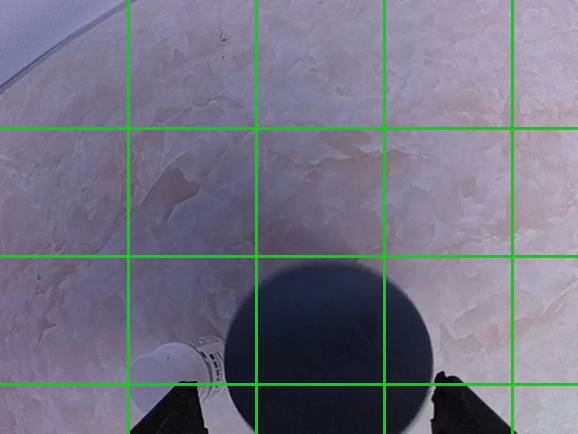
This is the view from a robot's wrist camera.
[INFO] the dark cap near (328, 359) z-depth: 104 millimeters
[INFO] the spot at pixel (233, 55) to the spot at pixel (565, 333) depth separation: 85 millimeters
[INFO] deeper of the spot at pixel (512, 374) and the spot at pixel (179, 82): The spot at pixel (179, 82)
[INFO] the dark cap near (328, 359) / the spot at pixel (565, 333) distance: 143 millimeters
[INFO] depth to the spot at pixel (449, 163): 192 millimeters
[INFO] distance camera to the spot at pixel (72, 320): 236 millimeters
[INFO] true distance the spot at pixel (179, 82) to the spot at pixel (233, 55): 43 millimeters
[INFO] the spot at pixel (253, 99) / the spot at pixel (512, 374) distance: 215 millimeters
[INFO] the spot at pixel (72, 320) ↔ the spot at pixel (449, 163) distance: 263 millimeters
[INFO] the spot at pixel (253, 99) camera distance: 230 millimeters
